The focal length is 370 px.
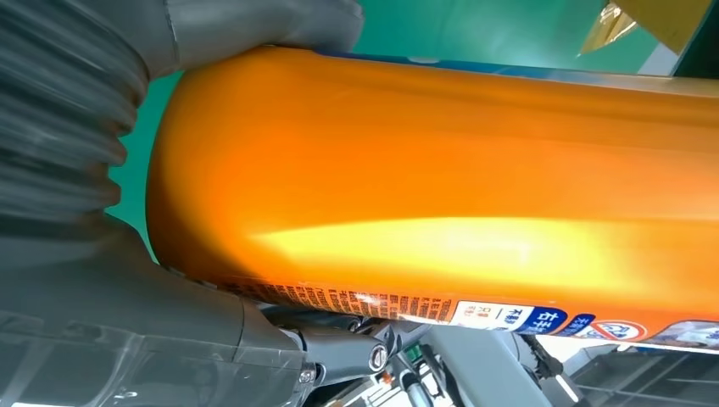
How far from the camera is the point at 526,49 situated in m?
0.497

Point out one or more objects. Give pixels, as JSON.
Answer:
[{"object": "bottle", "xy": [442, 246]}]
